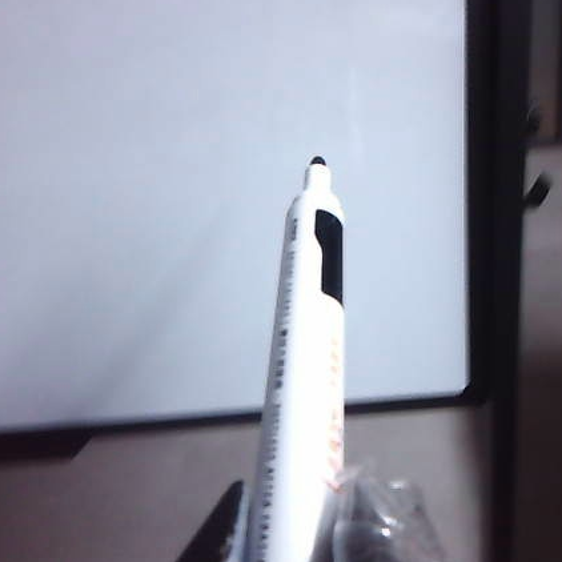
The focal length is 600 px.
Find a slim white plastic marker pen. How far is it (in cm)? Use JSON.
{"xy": [292, 506], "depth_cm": 8.8}
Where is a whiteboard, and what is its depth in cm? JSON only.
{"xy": [132, 96], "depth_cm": 37.9}
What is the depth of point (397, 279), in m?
0.44
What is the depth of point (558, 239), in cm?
224.4
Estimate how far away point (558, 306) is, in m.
1.84
